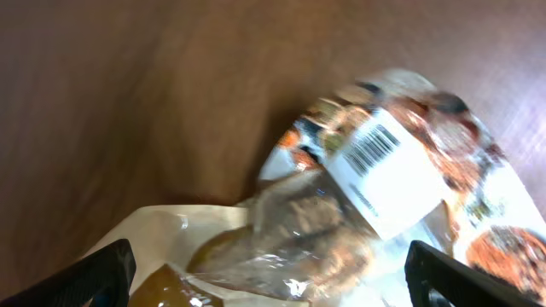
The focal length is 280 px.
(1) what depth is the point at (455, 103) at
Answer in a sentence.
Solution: Seen from the camera, the point at (455, 103) lies at a depth of 0.123m.
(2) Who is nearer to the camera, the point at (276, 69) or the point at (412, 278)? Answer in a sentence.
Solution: Of the point at (276, 69) and the point at (412, 278), the lower depth value goes to the point at (412, 278).
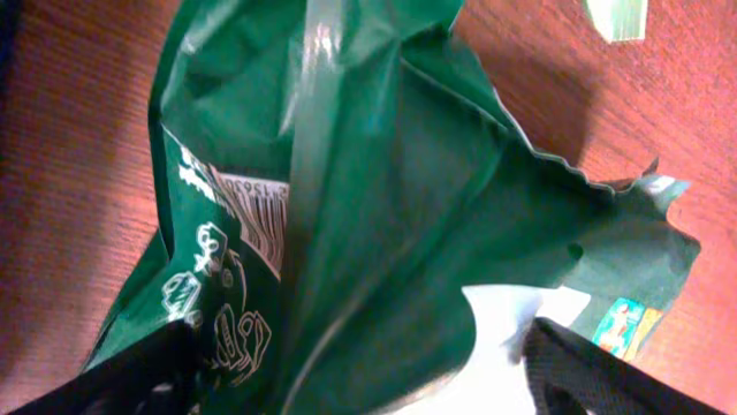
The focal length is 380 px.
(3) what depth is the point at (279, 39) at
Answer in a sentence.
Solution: Seen from the camera, the point at (279, 39) lies at a depth of 0.106m.
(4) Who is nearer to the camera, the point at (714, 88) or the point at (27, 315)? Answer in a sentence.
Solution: Of the point at (714, 88) and the point at (27, 315), the lower depth value goes to the point at (27, 315).
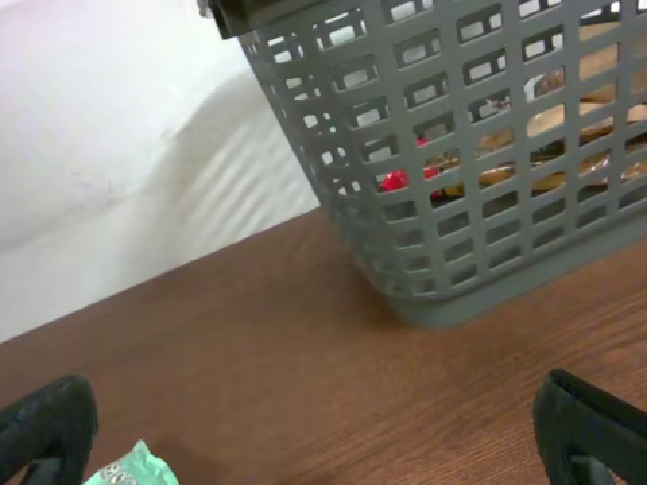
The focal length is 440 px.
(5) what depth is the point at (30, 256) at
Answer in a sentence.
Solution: Seen from the camera, the point at (30, 256) lies at a depth of 0.570m.
